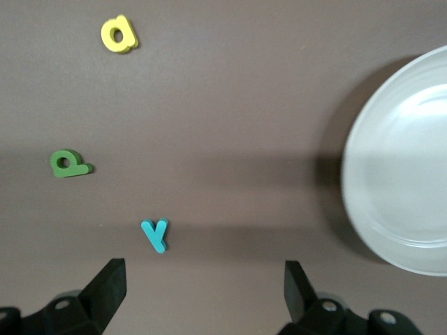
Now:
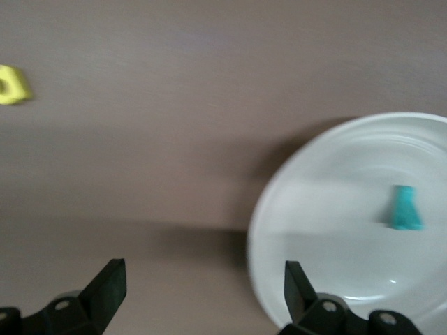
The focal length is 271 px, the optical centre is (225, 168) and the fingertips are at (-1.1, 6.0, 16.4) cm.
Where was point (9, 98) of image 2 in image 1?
[125, 46]
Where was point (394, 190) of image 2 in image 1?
out of view
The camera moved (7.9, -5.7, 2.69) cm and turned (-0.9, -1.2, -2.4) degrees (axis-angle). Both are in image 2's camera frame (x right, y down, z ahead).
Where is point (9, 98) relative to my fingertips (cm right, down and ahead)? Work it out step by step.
In image 1: (125, 46)
Lens distortion: small
With the camera's turn undone = (125, 46) rotated by (0.9, 1.2, 2.4) degrees = (136, 38)
Shift in x = 136 - 9 = 127 px
Pixels from centre = 136 - 225 = -89 px
Depth = (focal length × move right - pixels from centre × move ahead) / shift = (271 × 7.9 - (-89) × 2.69) / 127 = (2140.9 - (-239.41)) / 127 = 2380.31 / 127 = 18.7 cm
Right of the camera ≈ -15.1 cm
Down from the camera ≈ -4.9 cm
Offset = (right, down, depth) - fingertips = (-15.1, -4.9, 18.7) - (-1.1, 6.0, 16.4) = (-14.0, -10.9, 2.3) cm
Would closing now pinch that exact spot? no
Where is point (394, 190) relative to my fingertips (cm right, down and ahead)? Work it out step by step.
In image 1: out of view, so can't triangulate
Estimated depth ≈ 20.5 cm
Right of the camera ≈ 13.0 cm
Down from the camera ≈ 1.7 cm
Offset = (right, down, depth) - fingertips = (13.0, 1.7, 20.5) - (-1.1, 6.0, 16.4) = (14.1, -4.3, 4.1) cm
Would closing now pinch that exact spot? no
